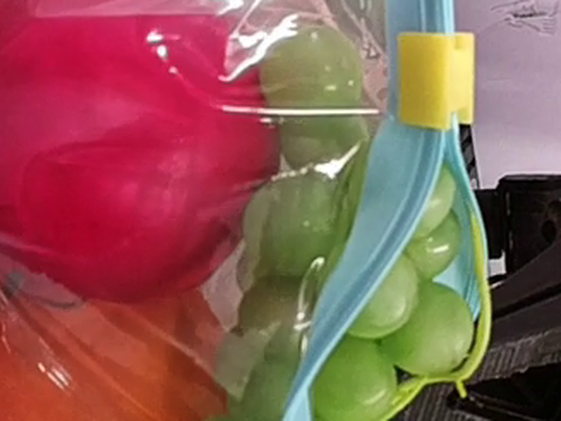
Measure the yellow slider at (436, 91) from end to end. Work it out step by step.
Real size ≈ 1.4 cm
Edges: (436, 33), (436, 129)
Apparent size = 129 - 33 = 96 px
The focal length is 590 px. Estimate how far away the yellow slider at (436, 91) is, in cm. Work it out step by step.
Distance from the camera = focal length * real size / apparent size = 590 * 1.4 / 96 = 8.6 cm
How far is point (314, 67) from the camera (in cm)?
9.3
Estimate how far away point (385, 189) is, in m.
0.088
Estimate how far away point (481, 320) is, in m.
0.117
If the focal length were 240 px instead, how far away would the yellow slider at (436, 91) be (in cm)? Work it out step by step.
Distance from the camera = focal length * real size / apparent size = 240 * 1.4 / 96 = 3.5 cm
